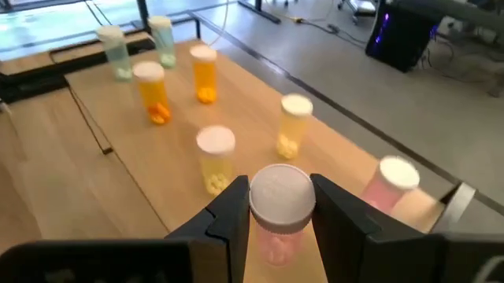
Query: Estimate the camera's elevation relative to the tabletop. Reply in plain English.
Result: The lens's height over the tabletop is 19.3 cm.
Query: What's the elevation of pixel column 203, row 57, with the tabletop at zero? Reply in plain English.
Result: Relative to the tabletop, the height of pixel column 203, row 57 is 6.2 cm.
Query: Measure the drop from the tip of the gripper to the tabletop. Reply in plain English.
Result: The fingertips are 10.3 cm off the tabletop.
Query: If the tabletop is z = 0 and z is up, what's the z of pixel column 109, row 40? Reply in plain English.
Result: Measured up from the tabletop, pixel column 109, row 40 is at 5.5 cm.
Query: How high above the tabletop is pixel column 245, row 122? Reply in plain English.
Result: Measured up from the tabletop, pixel column 245, row 122 is at 0.0 cm.
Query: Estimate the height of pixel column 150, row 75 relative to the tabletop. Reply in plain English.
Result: Pixel column 150, row 75 is 6.2 cm above the tabletop.
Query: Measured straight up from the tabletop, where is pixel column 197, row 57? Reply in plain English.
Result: Pixel column 197, row 57 is 6.1 cm above the tabletop.
